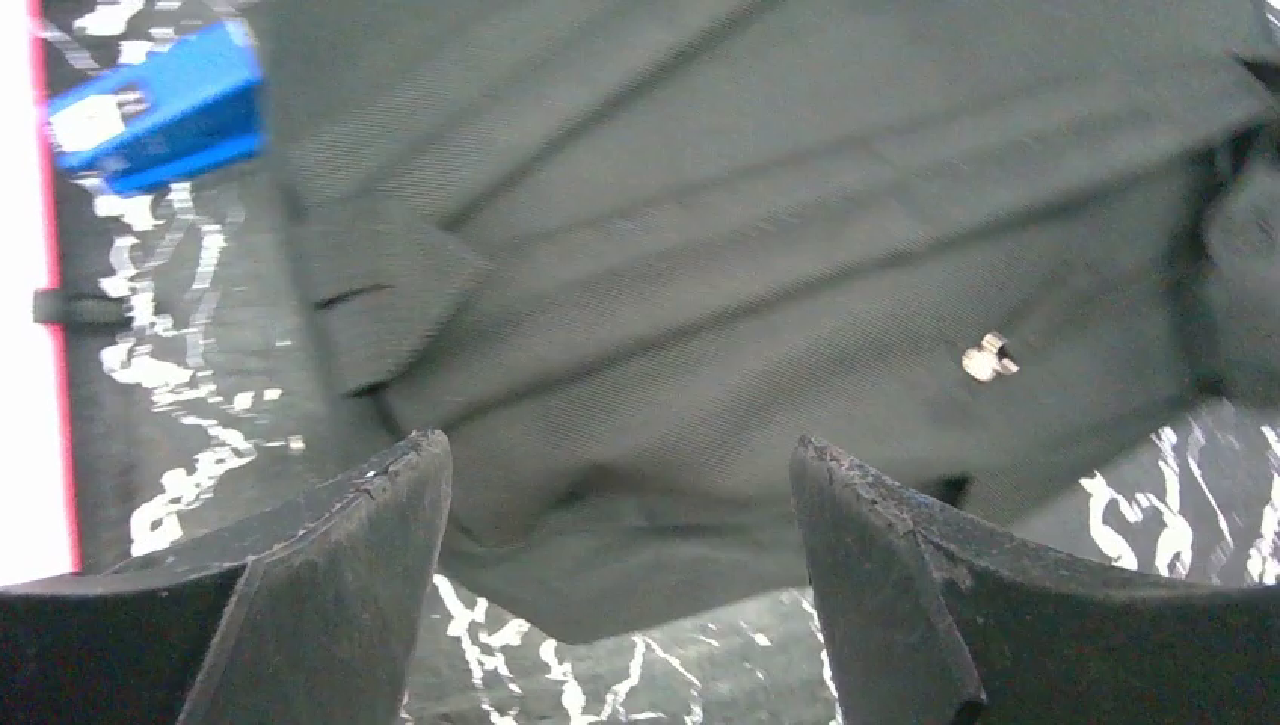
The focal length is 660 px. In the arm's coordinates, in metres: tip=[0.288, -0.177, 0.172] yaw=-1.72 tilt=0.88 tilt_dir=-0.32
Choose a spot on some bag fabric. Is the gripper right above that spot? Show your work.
Bag fabric: pixel (678, 222)
Going straight down, the gripper lands at: (586, 424)
Offset right in the image ~ 0.031 m
Offset up in the image ~ 0.064 m
Image right, in the arm's axes = (cos(yaw), sin(yaw)) = (cos(-1.72), sin(-1.72)) = (-0.149, -0.989)
Image up, in the arm's axes = (-sin(yaw), cos(yaw)) = (0.989, -0.149)
Move = offset right * image right + offset up * image up = 0.031 * (-0.149, -0.989) + 0.064 * (0.989, -0.149) = (0.059, -0.040) m
New position = tip + move = (0.288, -0.177) + (0.059, -0.040) = (0.347, -0.217) m
Length of the move = sqrt(0.059**2 + (-0.040)**2) = 0.071 m
Lined up (within 0.02 m)? 0.071 >= 0.02, so no
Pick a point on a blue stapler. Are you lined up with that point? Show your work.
Blue stapler: pixel (153, 124)
Going straight down, the gripper lands at: (586, 424)
Offset right in the image ~ -0.148 m
Offset up in the image ~ 0.104 m
Image right, in the arm's axes = (cos(yaw), sin(yaw)) = (cos(-1.72), sin(-1.72)) = (-0.149, -0.989)
Image up, in the arm's axes = (-sin(yaw), cos(yaw)) = (0.989, -0.149)
Move = offset right * image right + offset up * image up = -0.148 * (-0.149, -0.989) + 0.104 * (0.989, -0.149) = (0.125, 0.131) m
New position = tip + move = (0.288, -0.177) + (0.125, 0.131) = (0.413, -0.046) m
Length of the move = sqrt(0.125**2 + 0.131**2) = 0.181 m
Lined up (within 0.02 m)? 0.181 >= 0.02, so no
